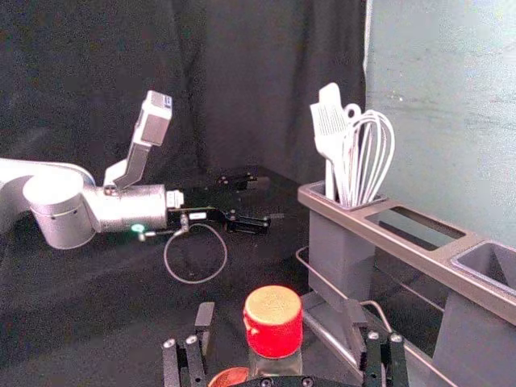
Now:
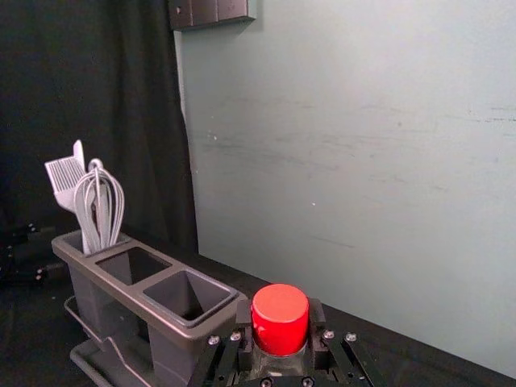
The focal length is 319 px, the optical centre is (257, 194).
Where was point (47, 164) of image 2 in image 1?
[314, 106]
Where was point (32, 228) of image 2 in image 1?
[250, 176]
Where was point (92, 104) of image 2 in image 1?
[277, 59]
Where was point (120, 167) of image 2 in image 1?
[294, 125]
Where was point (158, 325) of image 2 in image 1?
[499, 308]
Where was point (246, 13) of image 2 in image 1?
out of view
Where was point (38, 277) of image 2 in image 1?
[265, 224]
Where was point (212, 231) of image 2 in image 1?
hidden
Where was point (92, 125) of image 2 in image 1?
[275, 81]
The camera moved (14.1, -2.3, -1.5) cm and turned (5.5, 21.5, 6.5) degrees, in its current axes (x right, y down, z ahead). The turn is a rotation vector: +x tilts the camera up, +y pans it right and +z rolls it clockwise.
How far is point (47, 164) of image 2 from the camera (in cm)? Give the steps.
Match in image 1: (314, 106)
Lens distortion: small
Corrected for the turn = (314, 106) rotated by (-5.5, -21.5, -6.5) degrees = (185, 139)
Parallax in x = 185 - 47 = 138 px
Pixels from centre = 185 - 257 = -72 px
Depth = (focal length × move right - pixels from centre × move ahead) / parallax = (319 × 14.1 - (-72) × (-1.5)) / 138 = (4497.9 - 108) / 138 = 4389.9 / 138 = 31.8 cm
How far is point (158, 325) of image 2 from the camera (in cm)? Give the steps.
Match in image 1: (499, 308)
Lens distortion: small
Corrected for the turn = (499, 308) rotated by (-5.5, -21.5, -6.5) degrees = (362, 301)
Parallax in x = 362 - 158 = 204 px
Pixels from centre = 362 - 257 = 105 px
Depth = (focal length × move right - pixels from centre × move ahead) / parallax = (319 × 14.1 - 105 × (-1.5)) / 204 = (4497.9 - (-157.5)) / 204 = 4655.4 / 204 = 22.8 cm
